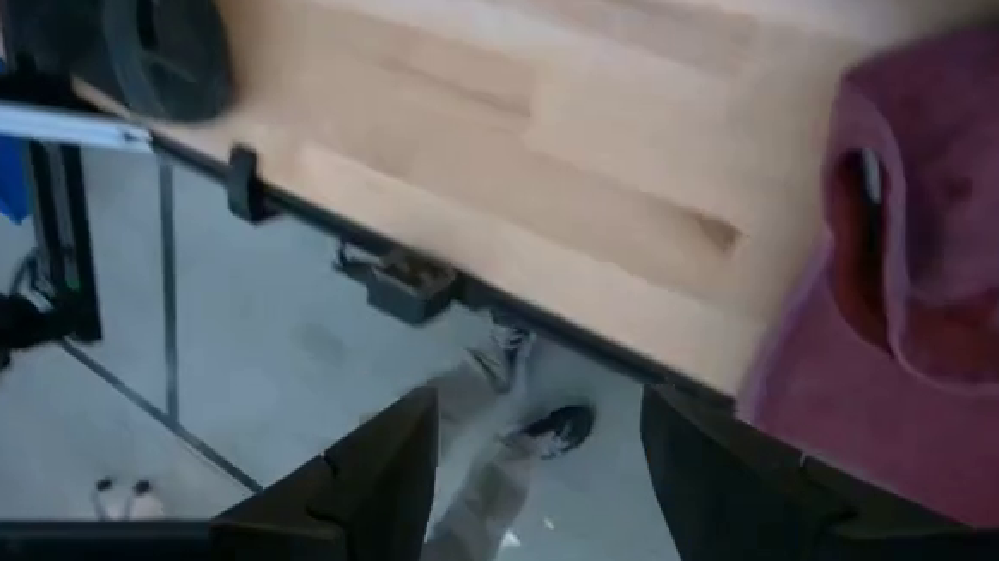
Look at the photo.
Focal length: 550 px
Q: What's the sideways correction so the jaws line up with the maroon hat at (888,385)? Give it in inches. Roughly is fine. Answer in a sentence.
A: The side-to-side move that centers the gripper on the maroon hat at (888,385) is 8 inches right.
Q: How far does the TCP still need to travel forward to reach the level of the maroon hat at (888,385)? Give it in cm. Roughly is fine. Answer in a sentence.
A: To be level with the maroon hat at (888,385), the gripper must still advance 15 centimetres.
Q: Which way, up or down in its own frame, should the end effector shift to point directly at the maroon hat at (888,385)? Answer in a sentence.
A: In the tool frame, the vertical direction toward the maroon hat at (888,385) is down.
